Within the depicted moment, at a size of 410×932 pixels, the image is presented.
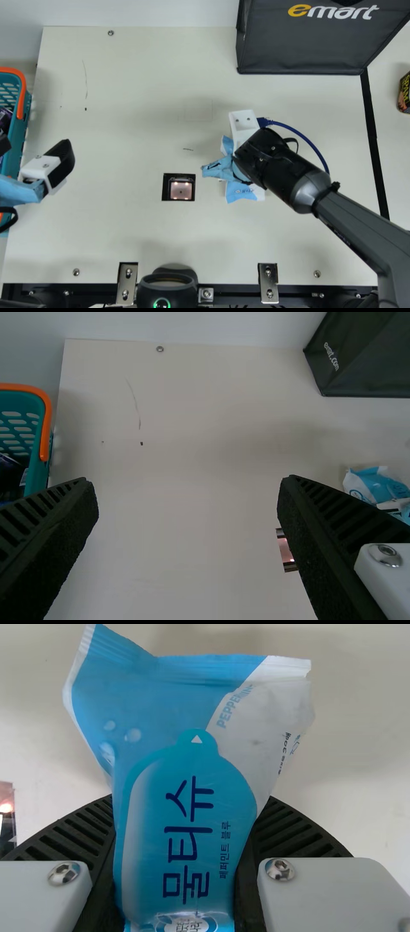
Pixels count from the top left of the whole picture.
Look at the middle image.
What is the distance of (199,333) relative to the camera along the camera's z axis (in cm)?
48.0

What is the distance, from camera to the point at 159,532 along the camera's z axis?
34.0 cm

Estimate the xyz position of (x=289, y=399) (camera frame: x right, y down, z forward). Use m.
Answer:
(0.162, -0.121, 0.478)

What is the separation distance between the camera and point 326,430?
460 mm

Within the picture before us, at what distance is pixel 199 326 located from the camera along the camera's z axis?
1.525ft

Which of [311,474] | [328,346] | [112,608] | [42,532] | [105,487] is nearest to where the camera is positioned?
[42,532]

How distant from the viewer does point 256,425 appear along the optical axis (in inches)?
17.29

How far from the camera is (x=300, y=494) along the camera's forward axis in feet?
0.324

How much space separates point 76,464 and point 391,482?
1.498 feet

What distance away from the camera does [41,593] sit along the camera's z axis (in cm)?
7.4

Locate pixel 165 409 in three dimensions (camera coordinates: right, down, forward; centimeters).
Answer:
(-6.8, -8.9, 42.4)

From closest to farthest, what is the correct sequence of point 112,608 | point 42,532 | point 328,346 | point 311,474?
point 42,532 → point 112,608 → point 311,474 → point 328,346

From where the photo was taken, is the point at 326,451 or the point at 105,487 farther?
the point at 326,451

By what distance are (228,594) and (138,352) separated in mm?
433

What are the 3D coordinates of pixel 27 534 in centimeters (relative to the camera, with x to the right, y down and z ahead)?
(-5.7, 2.3, 7.9)

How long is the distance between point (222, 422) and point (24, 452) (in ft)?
1.215

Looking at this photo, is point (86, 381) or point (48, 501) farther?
point (86, 381)

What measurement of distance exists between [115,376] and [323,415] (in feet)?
1.275

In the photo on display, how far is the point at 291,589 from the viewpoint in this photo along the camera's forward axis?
0.336 m

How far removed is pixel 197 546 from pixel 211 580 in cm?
4.6

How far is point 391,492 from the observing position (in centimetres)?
34.6

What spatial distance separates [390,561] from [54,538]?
9.6cm

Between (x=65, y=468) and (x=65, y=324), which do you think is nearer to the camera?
(x=65, y=468)
